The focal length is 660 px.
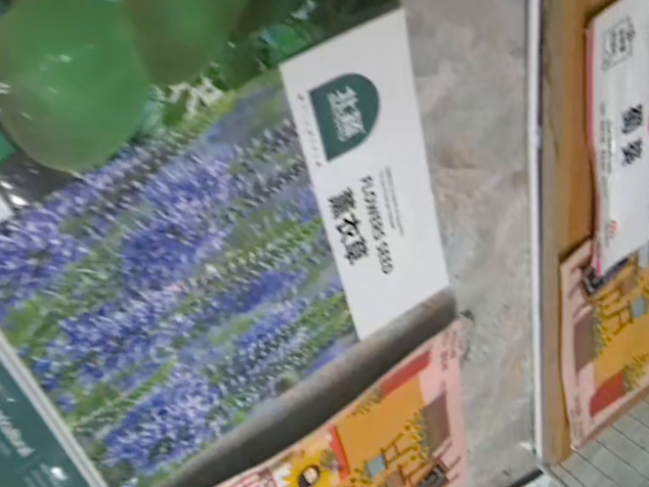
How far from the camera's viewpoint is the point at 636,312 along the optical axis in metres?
0.349

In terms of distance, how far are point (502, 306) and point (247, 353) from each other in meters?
0.129

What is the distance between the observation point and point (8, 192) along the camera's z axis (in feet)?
0.555

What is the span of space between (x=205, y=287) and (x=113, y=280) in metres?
0.031

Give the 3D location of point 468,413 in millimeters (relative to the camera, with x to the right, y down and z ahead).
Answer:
(68, 75, 328)

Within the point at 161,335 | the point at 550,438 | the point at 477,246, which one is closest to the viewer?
the point at 161,335

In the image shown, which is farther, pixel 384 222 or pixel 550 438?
pixel 550 438

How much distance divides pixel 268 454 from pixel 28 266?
12.9 cm

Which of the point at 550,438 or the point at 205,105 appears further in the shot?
the point at 550,438

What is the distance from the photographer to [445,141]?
0.245 meters

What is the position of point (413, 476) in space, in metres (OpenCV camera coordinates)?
(0.041, 0.103, 0.326)

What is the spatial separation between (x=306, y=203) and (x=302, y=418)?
0.296ft

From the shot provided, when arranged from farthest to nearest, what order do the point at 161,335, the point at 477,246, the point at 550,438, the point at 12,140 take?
the point at 550,438 → the point at 477,246 → the point at 161,335 → the point at 12,140

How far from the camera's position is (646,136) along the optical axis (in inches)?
11.25

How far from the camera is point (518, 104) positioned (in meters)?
0.258

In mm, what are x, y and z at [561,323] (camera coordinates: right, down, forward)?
(107, 33, 314)

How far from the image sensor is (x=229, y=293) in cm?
22.2

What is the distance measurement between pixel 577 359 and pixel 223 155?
223mm

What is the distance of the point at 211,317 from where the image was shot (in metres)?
0.222

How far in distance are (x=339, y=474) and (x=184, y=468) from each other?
0.255 ft

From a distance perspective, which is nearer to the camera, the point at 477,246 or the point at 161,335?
the point at 161,335

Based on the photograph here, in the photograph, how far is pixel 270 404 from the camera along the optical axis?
0.254 meters

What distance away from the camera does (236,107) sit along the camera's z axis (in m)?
0.193
